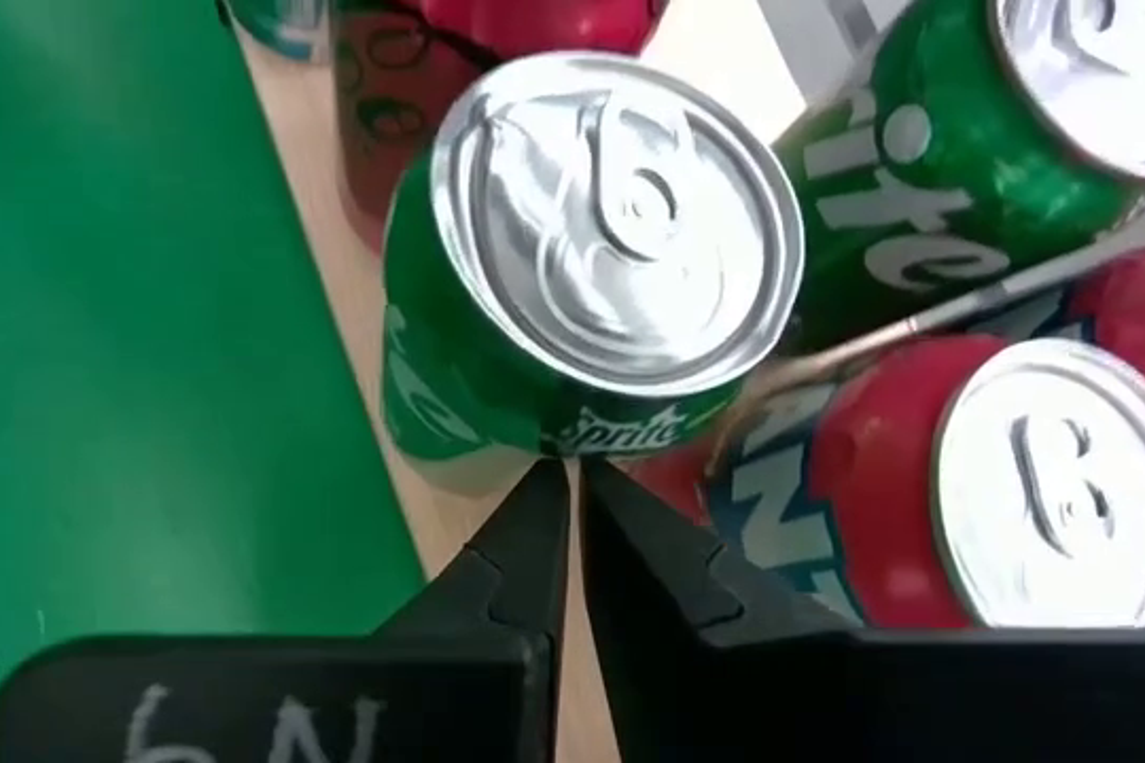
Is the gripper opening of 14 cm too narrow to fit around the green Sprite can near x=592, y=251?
No.
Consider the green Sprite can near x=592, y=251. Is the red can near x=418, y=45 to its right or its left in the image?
left
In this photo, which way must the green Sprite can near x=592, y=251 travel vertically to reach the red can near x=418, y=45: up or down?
up
